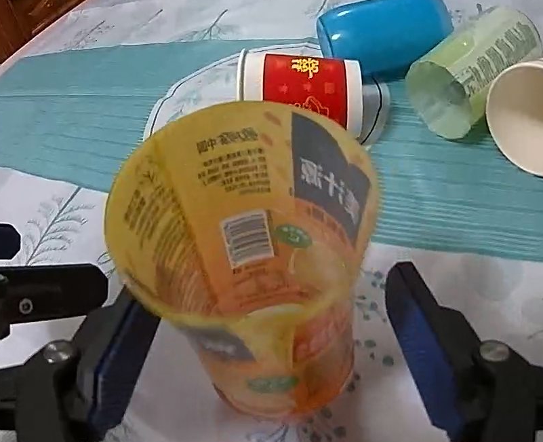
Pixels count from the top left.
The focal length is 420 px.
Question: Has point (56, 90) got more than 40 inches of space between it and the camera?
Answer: No

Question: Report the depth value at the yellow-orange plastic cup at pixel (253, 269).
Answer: Approximately 6.2 inches

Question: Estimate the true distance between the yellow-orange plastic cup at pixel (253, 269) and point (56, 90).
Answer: Approximately 16.0 inches

